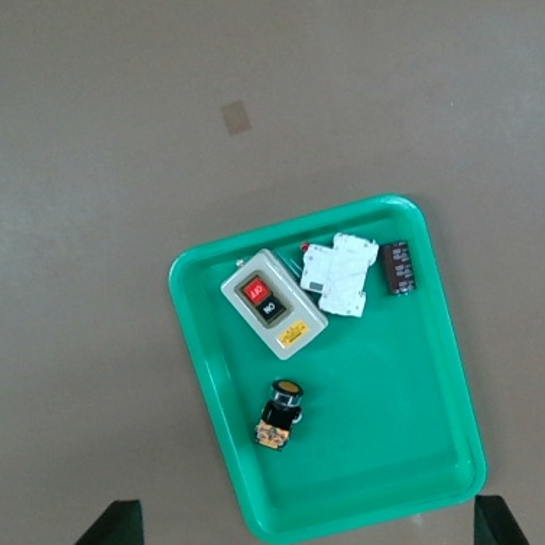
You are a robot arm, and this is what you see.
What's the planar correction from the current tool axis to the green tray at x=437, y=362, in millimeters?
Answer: Go 104 mm to the right and 43 mm down.
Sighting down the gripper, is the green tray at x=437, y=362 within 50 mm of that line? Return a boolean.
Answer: false
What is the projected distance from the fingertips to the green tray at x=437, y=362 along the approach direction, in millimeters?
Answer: Roughly 422 mm ahead of the tips.
